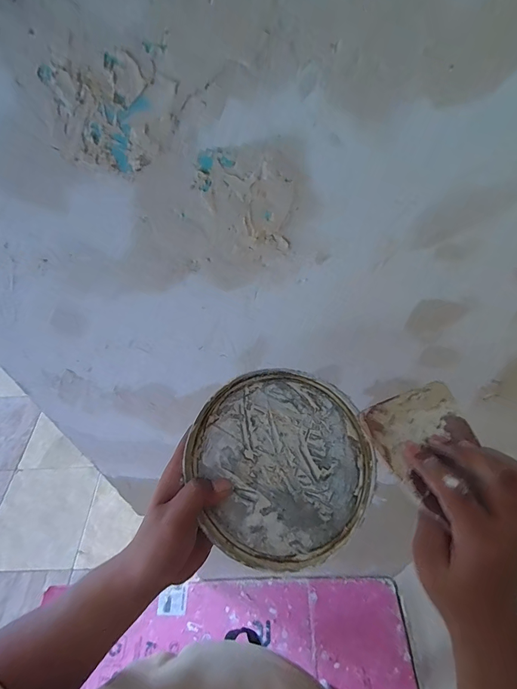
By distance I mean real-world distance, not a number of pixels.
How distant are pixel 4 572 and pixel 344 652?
1.25 metres

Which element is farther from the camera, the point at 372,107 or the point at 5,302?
the point at 5,302

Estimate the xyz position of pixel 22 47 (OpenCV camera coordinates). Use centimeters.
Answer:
(-12.0, -15.2, 18.3)

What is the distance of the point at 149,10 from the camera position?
0.17 meters

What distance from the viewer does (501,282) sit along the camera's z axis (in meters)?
0.30

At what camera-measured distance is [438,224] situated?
26.2 cm

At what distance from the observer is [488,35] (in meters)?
0.18

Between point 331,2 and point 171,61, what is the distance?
0.08 meters

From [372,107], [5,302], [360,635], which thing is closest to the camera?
[372,107]

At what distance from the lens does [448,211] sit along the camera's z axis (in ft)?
0.83

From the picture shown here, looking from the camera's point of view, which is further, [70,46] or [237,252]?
[237,252]

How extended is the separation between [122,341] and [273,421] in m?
0.17

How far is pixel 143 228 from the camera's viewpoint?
0.26 meters

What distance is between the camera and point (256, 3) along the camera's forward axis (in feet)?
0.57

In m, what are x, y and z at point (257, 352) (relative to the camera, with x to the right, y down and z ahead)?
(-0.002, 0.008, 0.365)

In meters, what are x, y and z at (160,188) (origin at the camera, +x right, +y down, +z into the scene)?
(-0.066, -0.104, 0.240)

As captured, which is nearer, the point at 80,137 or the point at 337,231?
the point at 80,137

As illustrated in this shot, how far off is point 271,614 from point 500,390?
1204 mm

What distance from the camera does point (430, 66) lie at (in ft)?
0.63

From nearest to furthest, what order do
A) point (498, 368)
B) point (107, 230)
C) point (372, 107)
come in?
point (372, 107), point (107, 230), point (498, 368)

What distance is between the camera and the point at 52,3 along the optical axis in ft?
0.57

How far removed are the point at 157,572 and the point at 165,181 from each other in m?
0.29

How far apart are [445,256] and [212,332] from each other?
210 millimetres
